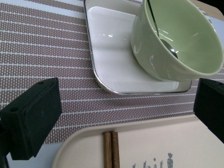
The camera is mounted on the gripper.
Prompt: What's the camera's distance to the pale green bowl at pixel <180, 45> (metres)? A rough figure will do.
Response: 0.23 m

Prompt: Compute the depth of the small square white plate at pixel <115, 57> in camera coordinates. Measure in metres. A rough figure will do.
Response: 0.20 m

Prompt: Which is more close to camera, the spot at <86, 16> or the spot at <10, 76>?
Response: the spot at <10, 76>

